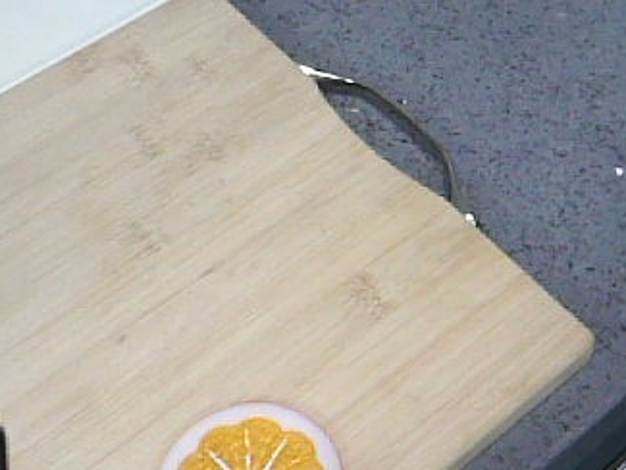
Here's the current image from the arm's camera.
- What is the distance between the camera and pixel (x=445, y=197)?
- 36.6 centimetres
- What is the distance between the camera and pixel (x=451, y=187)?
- 36.5 centimetres
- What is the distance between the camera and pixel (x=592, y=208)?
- 35.8 centimetres
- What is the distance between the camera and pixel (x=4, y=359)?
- 33.1 centimetres
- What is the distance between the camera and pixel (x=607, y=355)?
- 32.4 centimetres
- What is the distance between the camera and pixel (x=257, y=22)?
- 43.5 centimetres
